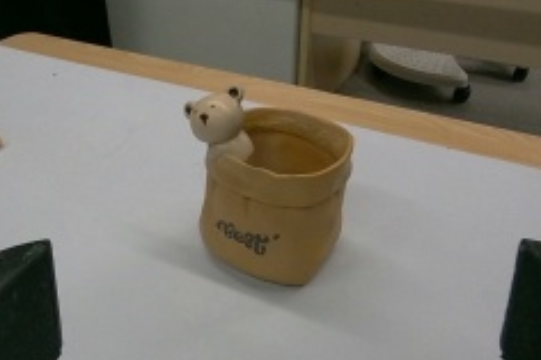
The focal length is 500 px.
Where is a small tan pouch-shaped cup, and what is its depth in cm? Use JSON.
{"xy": [273, 196], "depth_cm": 24.4}
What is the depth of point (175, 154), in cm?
40.0
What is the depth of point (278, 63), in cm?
155.6
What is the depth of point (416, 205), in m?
0.341
